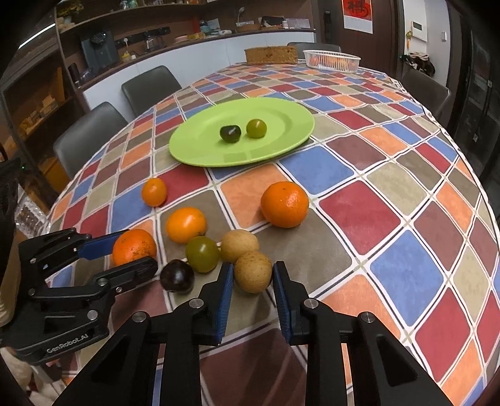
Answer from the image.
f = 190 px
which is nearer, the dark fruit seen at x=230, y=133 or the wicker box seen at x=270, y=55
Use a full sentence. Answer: In the comparison between the dark fruit seen at x=230, y=133 and the wicker box seen at x=270, y=55, the closer to the camera is the dark fruit.
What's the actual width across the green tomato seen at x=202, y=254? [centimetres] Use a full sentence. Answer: The real-world width of the green tomato seen at x=202, y=254 is close to 2.8 cm.
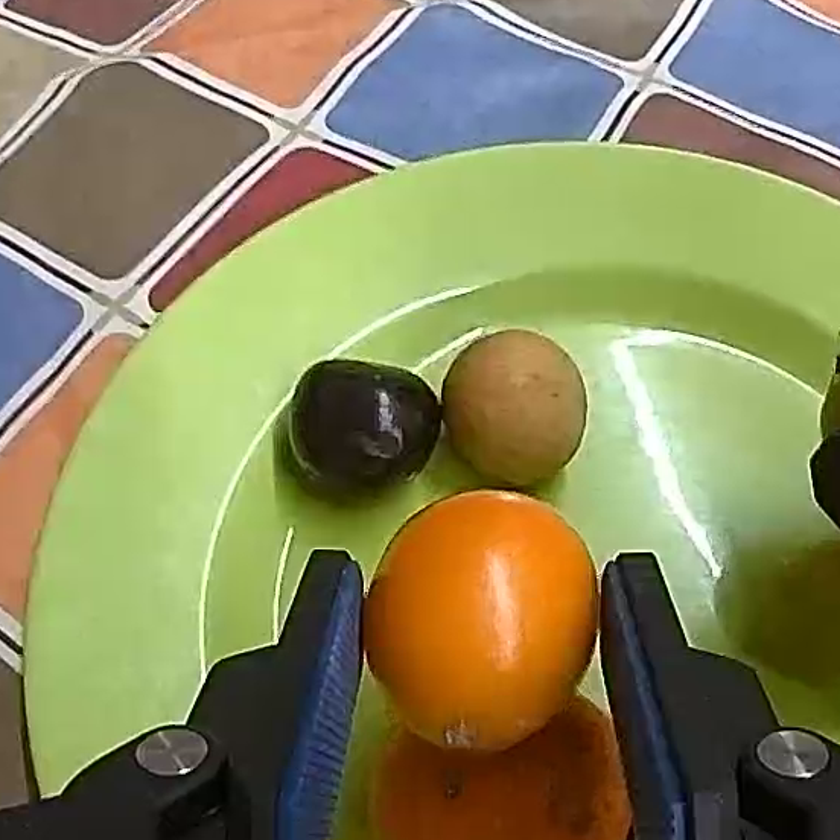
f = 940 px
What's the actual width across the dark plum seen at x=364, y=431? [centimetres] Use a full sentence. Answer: The real-world width of the dark plum seen at x=364, y=431 is close to 2.9 cm.
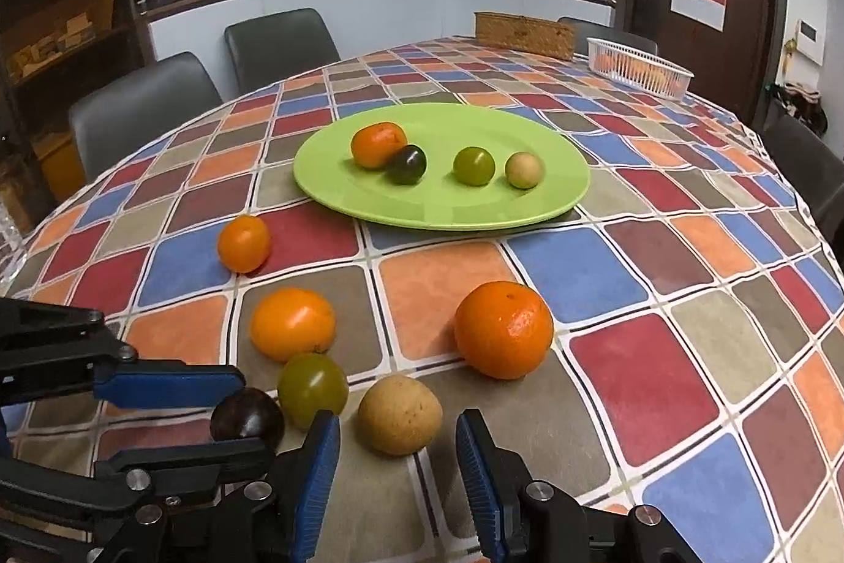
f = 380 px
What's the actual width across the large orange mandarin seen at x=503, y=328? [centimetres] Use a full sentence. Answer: The real-world width of the large orange mandarin seen at x=503, y=328 is close to 3.9 cm.
